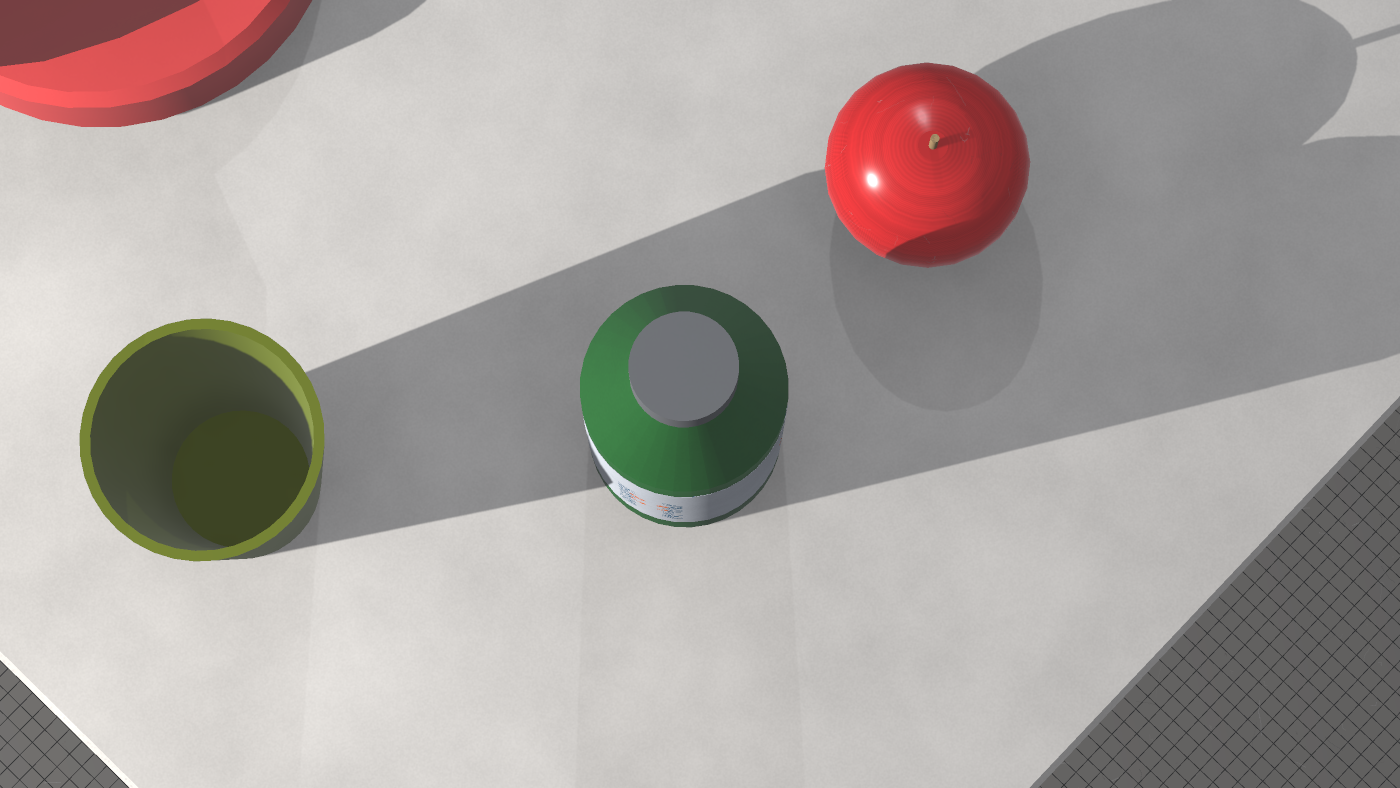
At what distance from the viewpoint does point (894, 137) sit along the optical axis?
43.73 inches

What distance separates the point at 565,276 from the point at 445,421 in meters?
0.058

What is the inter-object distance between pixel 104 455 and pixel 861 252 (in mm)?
244

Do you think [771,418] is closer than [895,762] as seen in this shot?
Yes

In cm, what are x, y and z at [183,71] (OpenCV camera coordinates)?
(-15.5, -9.7, 113.4)

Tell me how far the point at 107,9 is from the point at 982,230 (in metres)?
0.263

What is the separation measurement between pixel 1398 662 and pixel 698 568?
964 millimetres

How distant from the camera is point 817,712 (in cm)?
114.2

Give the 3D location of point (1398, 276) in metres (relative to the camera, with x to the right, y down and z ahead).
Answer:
(0.214, -0.036, 1.161)

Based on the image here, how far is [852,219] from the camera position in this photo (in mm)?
1126

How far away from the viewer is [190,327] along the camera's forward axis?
106.2cm

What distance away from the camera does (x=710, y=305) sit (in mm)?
1056

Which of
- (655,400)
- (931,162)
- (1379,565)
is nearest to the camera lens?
(655,400)

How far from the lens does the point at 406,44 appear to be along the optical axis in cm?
117.1

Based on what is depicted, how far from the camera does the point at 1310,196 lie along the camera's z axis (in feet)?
3.821

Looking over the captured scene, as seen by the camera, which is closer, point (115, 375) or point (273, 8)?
point (115, 375)

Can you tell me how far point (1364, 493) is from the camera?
2044 millimetres

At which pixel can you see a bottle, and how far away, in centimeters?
(684, 404), 102.1 centimeters
